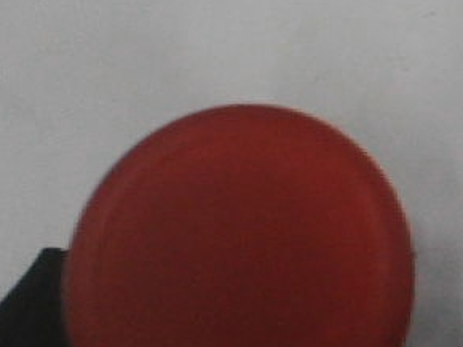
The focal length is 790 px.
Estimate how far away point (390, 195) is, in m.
0.089
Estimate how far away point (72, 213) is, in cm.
16.0
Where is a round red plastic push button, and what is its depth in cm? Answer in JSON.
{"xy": [240, 263], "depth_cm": 8.3}
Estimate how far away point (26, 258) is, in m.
0.158
